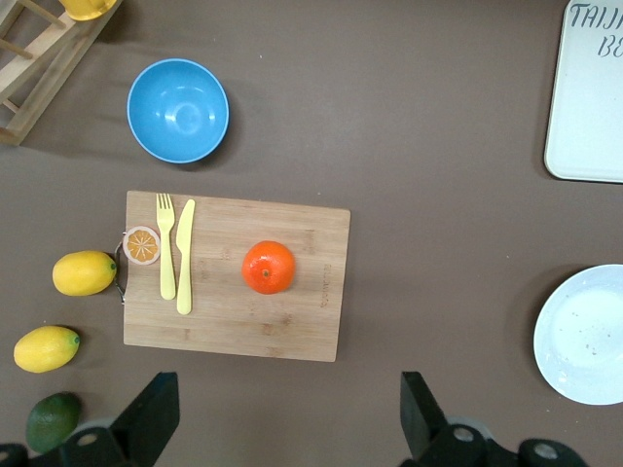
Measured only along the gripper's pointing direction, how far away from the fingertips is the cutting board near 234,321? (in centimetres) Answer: 40.4 centimetres along the approach axis.
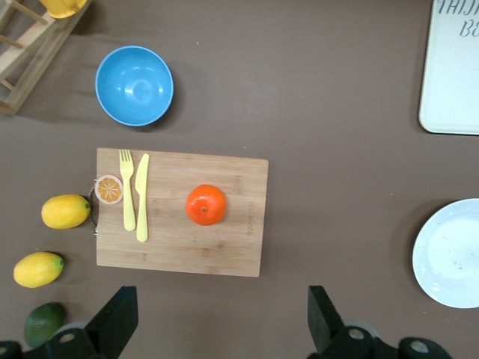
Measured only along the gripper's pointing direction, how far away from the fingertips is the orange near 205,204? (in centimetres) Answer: 34.5 centimetres along the approach axis.
